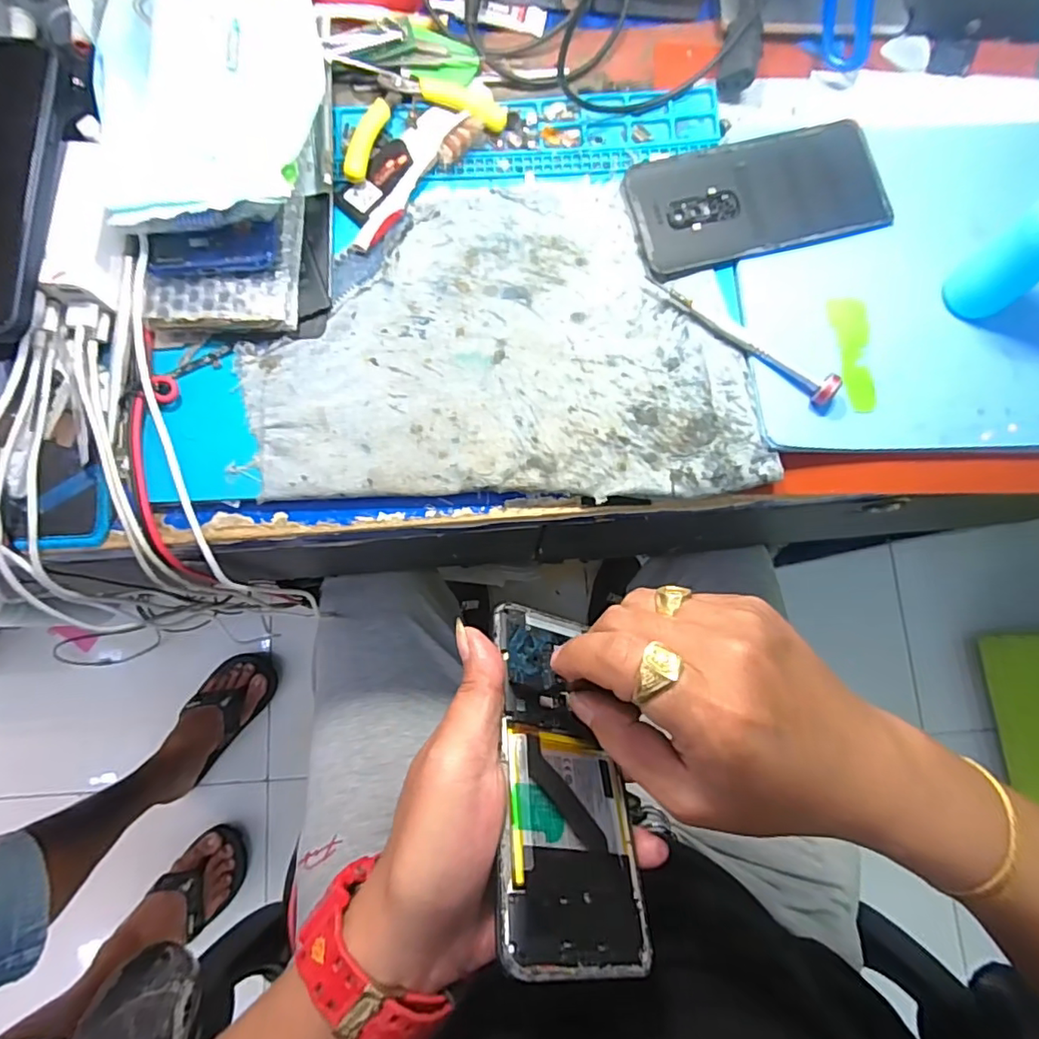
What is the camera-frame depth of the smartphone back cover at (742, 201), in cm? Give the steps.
Edges: (633, 227), (875, 168)
Real span across the line of sight ≈ 14.9 cm
Span in the image = √((875 - 633)² + (227 - 168)²) = 249 px
Focal length ≈ 570 px
Distance = focal length · real span / span in the image = 570 · 14.9 / 249 = 34.1 cm
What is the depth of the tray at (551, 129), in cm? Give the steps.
Edges: (337, 150), (722, 127)
Real span across the line of sight ≈ 23.8 cm
Span in the image = √((722 - 337)² + (150 - 127)²) = 386 px
Distance = focal length · real span / span in the image = 570 · 23.8 / 386 = 35.1 cm
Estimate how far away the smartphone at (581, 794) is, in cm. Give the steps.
Edges: (557, 616), (576, 981)
Real span across the line of sight ≈ 16.9 cm
Span in the image = √((576 - 557)² + (981 - 616)²) = 365 px
Distance = focal length · real span / span in the image = 570 · 16.9 / 365 = 26.4 cm
